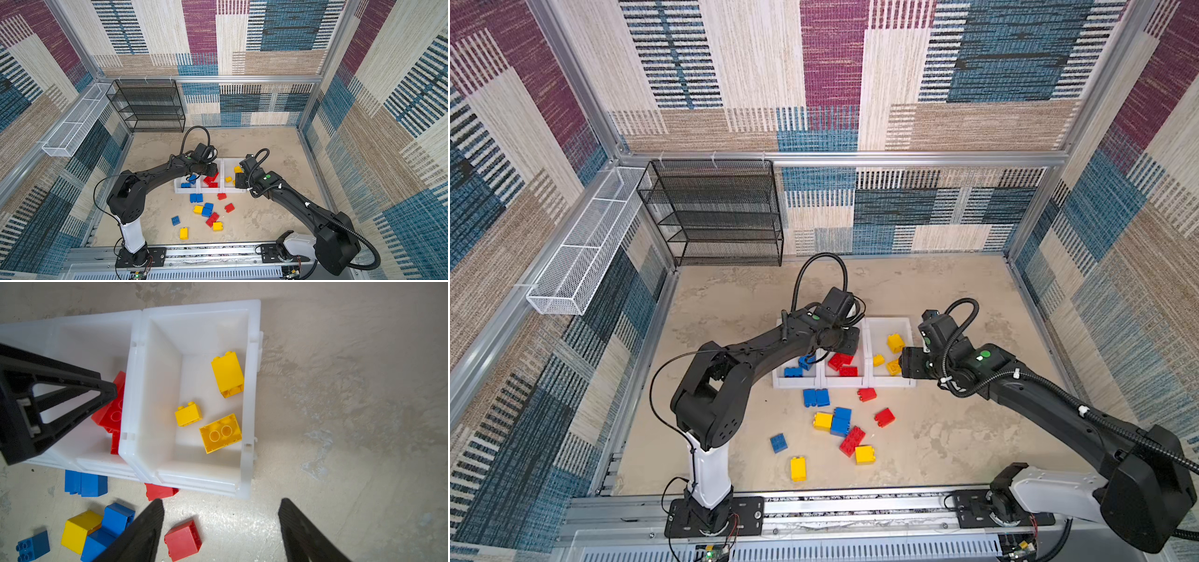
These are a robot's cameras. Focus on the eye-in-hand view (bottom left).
**Question:** Is the red square brick at (182, 539) positioned to the left or right of the gripper in this frame? Reply in plain English.
**Answer:** Left, no doubt.

**Question:** How far forward is the red square brick at (182, 539), measured from the fingertips along where the gripper points? Reply in plain English.
**Answer:** 5.6 cm ahead.

